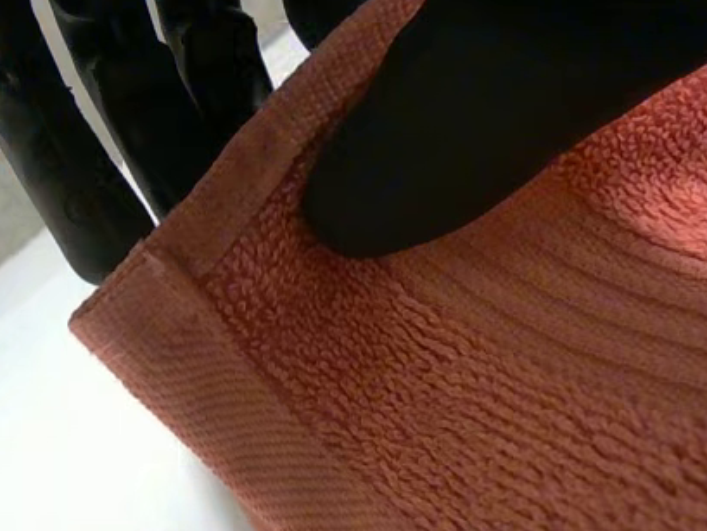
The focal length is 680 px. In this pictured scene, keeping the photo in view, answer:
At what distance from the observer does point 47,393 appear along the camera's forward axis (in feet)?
0.972

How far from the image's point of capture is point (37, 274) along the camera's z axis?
0.469 meters

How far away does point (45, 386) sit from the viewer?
0.999 feet

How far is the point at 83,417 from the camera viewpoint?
10.19 inches

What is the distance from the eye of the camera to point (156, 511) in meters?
0.190

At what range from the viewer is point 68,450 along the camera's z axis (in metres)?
0.245
